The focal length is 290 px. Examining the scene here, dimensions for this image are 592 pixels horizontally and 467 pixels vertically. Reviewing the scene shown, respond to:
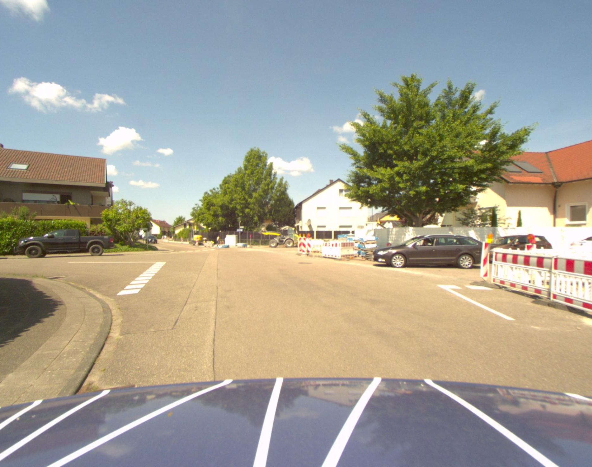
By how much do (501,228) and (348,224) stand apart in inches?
1023

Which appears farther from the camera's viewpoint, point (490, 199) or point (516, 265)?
point (490, 199)

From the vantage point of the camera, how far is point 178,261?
635 inches

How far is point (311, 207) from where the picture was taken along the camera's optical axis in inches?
1715

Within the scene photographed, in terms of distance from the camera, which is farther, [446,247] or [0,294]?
[446,247]

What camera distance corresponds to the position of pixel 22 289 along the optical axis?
27.6ft

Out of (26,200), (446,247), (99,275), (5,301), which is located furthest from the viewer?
(26,200)

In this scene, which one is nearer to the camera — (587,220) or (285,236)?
(587,220)

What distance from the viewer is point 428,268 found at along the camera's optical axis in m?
14.2

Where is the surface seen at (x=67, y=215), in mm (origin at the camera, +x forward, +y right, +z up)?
(26699, -22218, 1747)

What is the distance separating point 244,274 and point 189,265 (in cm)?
474

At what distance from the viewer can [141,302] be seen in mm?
6993

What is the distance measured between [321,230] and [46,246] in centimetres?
3253

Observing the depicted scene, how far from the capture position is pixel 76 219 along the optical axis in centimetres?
2853

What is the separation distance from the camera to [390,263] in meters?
13.0

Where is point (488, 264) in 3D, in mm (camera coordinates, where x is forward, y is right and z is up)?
(8666, 5520, -912)

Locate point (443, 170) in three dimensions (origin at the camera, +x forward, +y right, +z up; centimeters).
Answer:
(1563, 766, 330)

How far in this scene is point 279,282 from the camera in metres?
9.40

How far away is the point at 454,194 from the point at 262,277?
44.6 ft

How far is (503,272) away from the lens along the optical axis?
8055 mm

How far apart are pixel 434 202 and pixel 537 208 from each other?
10.8 metres

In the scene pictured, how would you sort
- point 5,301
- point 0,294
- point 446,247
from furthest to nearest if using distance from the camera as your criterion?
point 446,247
point 0,294
point 5,301

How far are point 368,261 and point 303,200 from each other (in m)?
25.8
